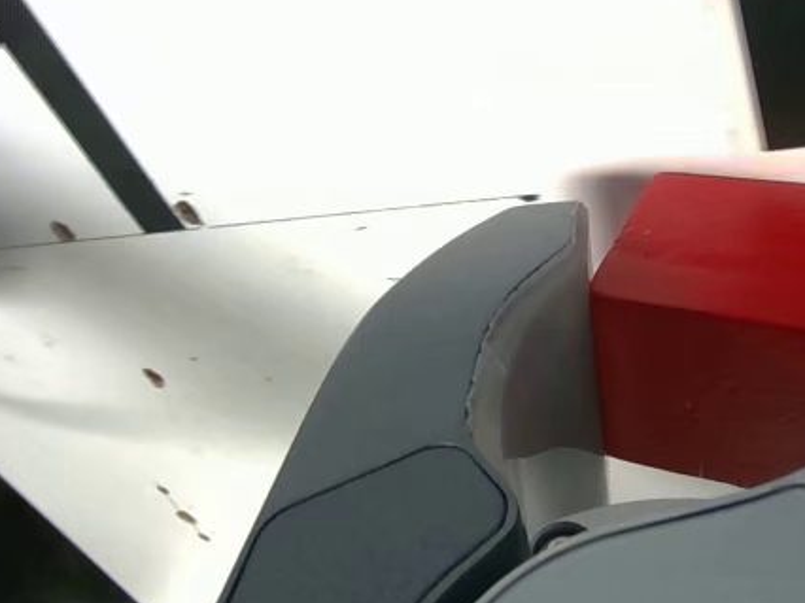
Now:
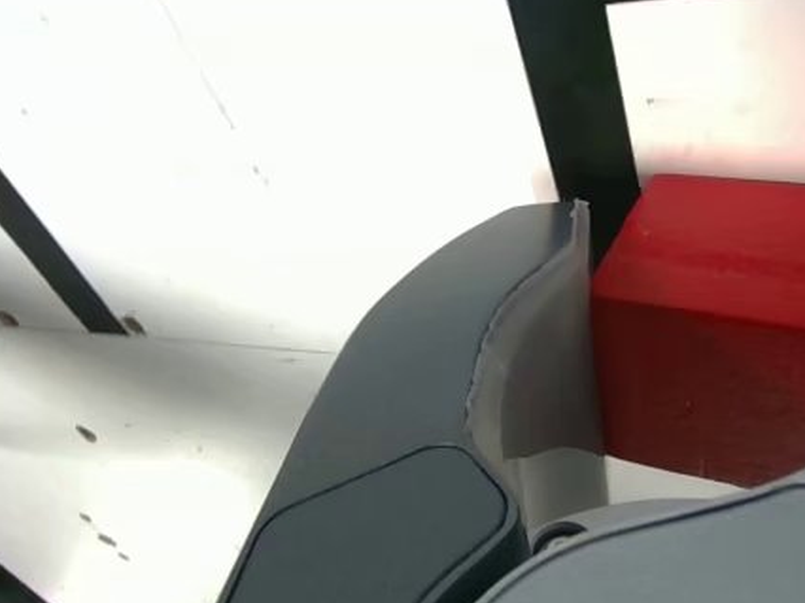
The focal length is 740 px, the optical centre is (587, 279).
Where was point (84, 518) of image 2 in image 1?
[162, 492]
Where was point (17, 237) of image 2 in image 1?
[56, 105]
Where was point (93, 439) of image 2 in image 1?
[161, 383]
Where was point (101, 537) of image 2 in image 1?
[180, 514]
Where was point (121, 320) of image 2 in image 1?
[175, 208]
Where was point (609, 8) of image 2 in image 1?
out of view
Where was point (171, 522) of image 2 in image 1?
[248, 486]
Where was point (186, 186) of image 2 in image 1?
out of view
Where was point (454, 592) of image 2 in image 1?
on the gripper
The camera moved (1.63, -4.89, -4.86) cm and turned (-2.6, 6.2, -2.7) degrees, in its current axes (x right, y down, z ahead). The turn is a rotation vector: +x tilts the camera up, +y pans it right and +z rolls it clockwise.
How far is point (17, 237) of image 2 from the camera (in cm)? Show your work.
Match in image 1: (56, 105)
Lens distortion: small
Without the rotation = (56, 105) rotated by (2.6, -6.2, 2.7) degrees = (-74, 22)
Disparity in y = 22 - 237 = -215 px
Pixels from centre = 22 - 279 = -257 px
Depth = (focal length * move down - pixels from centre * move ahead) / disparity = (740 * (-4.89) - (-257) * (-4.86)) / (-215) = (-3618.6 - 1249.02) / (-215) = -4867.62 / (-215) = 22.6 cm
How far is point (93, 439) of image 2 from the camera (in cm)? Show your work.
Match in image 1: (161, 383)
Lens distortion: small
Without the rotation = (161, 383) rotated by (2.6, -6.2, 2.7) degrees = (45, 332)
Disparity in y = 332 - 439 = -107 px
Pixels from centre = 332 - 279 = 53 px
Depth = (focal length * move down - pixels from centre * move ahead) / disparity = (740 * (-4.89) - 53 * (-4.86)) / (-107) = (-3618.6 - (-257.58)) / (-107) = -3361.02 / (-107) = 31.4 cm
